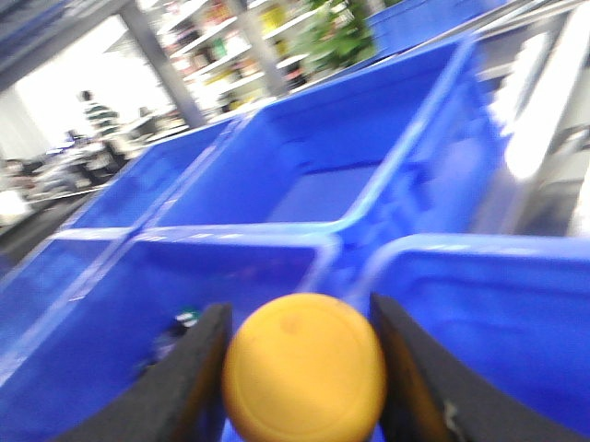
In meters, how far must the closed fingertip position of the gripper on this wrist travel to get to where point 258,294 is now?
0.452

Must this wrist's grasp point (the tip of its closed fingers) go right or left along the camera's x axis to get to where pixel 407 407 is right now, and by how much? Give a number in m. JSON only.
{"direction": "right", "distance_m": 0.019}

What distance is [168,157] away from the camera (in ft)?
3.810

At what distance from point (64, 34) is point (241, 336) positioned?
1.081 m

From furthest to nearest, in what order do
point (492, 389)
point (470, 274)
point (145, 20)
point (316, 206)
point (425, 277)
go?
point (145, 20) → point (316, 206) → point (425, 277) → point (470, 274) → point (492, 389)

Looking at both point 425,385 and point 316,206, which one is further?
point 316,206

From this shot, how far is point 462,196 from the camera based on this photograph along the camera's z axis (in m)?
0.515

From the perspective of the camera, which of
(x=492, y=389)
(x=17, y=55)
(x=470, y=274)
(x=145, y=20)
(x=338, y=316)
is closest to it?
(x=492, y=389)

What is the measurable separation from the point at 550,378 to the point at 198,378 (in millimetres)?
349

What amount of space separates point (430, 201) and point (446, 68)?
215 mm

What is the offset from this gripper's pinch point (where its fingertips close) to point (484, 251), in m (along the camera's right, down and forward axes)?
(0.117, -0.006, 0.167)

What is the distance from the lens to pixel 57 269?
995mm

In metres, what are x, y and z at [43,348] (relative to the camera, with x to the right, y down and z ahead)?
(-0.318, 0.177, 0.586)

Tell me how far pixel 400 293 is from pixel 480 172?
0.917 ft

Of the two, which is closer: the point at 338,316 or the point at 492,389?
the point at 492,389

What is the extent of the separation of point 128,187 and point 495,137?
2.882 feet

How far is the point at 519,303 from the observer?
0.981 feet

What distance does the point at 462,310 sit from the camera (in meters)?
0.342

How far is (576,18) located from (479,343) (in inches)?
25.67

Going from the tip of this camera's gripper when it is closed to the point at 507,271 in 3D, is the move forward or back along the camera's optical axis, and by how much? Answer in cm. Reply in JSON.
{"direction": "forward", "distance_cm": 16.6}

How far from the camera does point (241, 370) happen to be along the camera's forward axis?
9.7 cm

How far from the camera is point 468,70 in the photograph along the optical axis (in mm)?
517

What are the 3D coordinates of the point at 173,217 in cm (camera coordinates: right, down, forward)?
(-18.7, 1.1, 71.7)

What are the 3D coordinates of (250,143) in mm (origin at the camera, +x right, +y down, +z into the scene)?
(-75, -122, 821)

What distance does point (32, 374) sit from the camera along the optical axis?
577mm

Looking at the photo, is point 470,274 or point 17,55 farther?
point 17,55

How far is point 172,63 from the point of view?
122.8 centimetres
